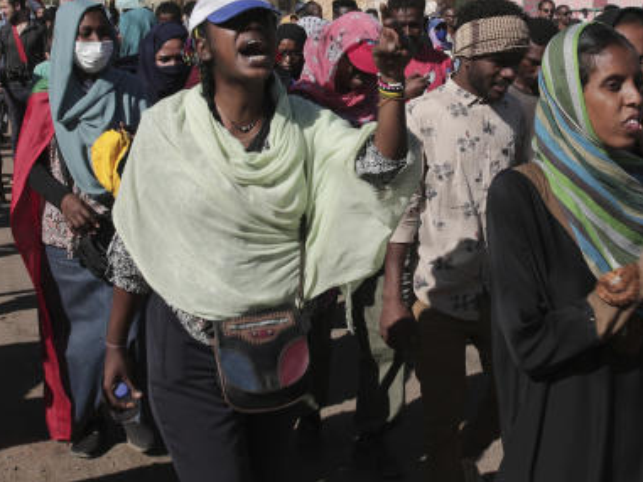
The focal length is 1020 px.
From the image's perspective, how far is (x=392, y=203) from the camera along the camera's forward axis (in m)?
2.89

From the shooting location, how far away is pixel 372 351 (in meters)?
4.83

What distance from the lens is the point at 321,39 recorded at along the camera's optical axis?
6.68 meters

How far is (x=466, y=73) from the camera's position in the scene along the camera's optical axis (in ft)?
12.9

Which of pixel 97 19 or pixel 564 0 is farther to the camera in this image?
pixel 564 0

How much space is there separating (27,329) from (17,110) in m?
3.74

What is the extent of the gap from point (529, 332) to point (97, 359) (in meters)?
2.88

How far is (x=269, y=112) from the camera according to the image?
9.48ft

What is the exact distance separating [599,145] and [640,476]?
81 centimetres

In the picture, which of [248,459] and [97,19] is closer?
[248,459]

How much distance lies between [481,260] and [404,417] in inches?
70.8

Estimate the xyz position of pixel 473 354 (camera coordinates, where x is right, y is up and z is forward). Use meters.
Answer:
(0.97, -0.71, 6.53)

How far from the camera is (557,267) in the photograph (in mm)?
2455

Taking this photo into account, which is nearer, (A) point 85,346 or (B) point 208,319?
(B) point 208,319

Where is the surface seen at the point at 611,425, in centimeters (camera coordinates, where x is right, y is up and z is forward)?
(70, -44, 247)

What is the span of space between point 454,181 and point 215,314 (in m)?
1.44

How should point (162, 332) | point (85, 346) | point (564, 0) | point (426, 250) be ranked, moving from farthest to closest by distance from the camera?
point (564, 0)
point (85, 346)
point (426, 250)
point (162, 332)

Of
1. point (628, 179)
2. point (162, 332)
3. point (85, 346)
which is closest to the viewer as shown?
point (628, 179)

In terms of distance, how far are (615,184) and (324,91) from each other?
9.88 ft

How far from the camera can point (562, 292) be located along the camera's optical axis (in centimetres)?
245

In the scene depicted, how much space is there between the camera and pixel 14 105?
998cm

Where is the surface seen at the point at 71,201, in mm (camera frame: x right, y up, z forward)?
(-988, 168, 4182)

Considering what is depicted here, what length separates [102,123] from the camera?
462 centimetres
